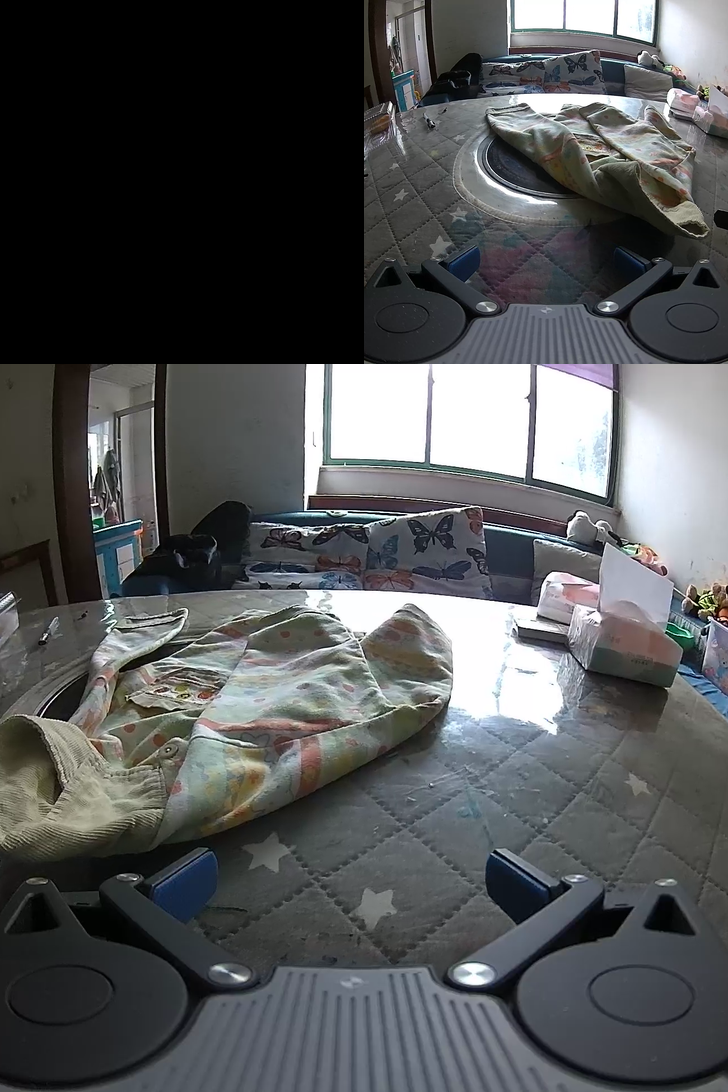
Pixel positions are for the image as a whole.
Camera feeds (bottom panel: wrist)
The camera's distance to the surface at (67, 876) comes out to 16.7 cm.
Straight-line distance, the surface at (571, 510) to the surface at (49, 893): 315.4 cm.
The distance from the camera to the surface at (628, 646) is 38.6 cm.
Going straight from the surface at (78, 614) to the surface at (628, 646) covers 80.6 cm.
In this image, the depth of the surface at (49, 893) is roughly 6.6 cm.
